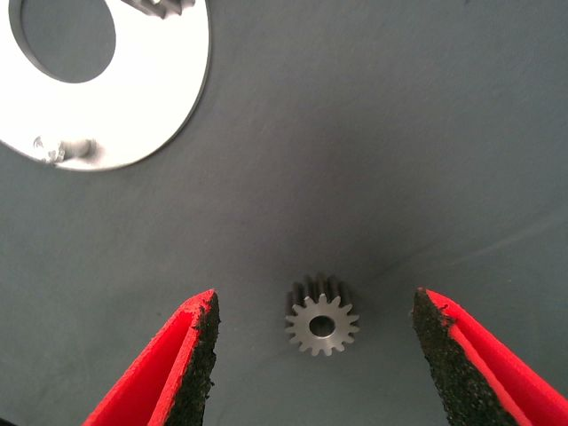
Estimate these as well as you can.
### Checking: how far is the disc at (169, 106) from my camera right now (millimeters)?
174 mm

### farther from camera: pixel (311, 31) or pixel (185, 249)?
pixel (185, 249)

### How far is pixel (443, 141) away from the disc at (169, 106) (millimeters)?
145 mm

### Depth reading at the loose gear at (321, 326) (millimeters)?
199 mm

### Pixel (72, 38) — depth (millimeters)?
167 mm

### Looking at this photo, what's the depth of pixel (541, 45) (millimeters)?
166 mm

